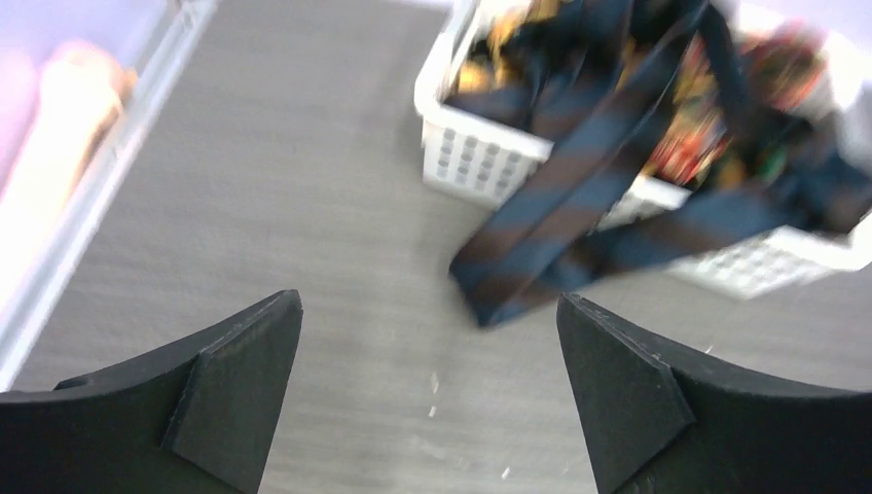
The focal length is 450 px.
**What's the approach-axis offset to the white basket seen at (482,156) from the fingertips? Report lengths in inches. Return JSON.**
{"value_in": 6.0}

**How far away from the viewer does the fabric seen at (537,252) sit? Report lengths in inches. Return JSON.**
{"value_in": 10.0}

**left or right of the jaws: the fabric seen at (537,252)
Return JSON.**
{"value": "right"}

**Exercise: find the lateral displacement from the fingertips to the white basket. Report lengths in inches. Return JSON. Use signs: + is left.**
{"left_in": -1.4}

